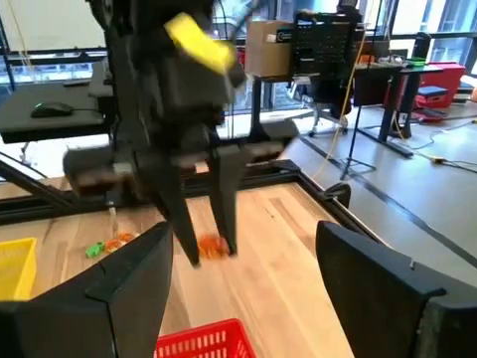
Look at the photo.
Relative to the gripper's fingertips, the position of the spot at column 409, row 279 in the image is lower.
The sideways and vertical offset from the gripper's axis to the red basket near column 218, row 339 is 12 millimeters to the left and 239 millimeters down.
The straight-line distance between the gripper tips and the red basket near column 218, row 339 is 297 millimeters.
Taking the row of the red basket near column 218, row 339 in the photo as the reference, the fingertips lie above it.
